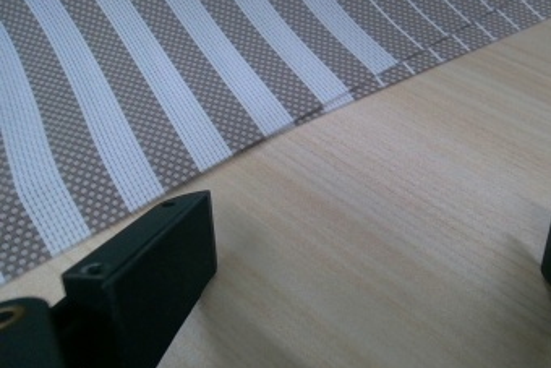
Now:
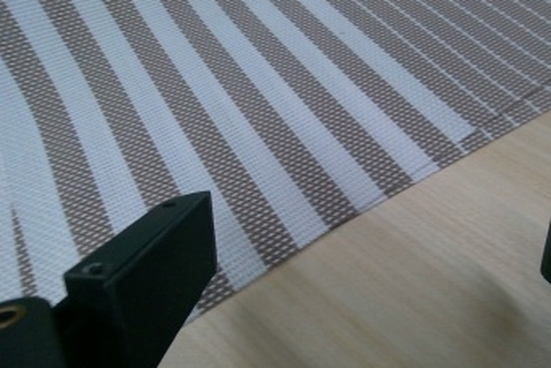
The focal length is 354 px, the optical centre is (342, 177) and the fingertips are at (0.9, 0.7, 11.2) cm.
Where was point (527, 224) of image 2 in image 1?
[495, 196]
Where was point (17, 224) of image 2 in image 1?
out of view
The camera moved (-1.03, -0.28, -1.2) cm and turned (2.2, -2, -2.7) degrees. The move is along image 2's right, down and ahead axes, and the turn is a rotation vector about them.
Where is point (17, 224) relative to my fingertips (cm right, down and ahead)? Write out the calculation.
Match in image 1: out of view, so can't triangulate
Depth ≈ 12.0 cm
Right of the camera ≈ -11.2 cm
Down from the camera ≈ 1.6 cm
From the fingertips = (right, down, depth) - fingertips = (-11.2, 1.6, 12.0) - (0.9, 0.7, 11.2) = (-12.1, 0.9, 0.8) cm
Between the fingers? no
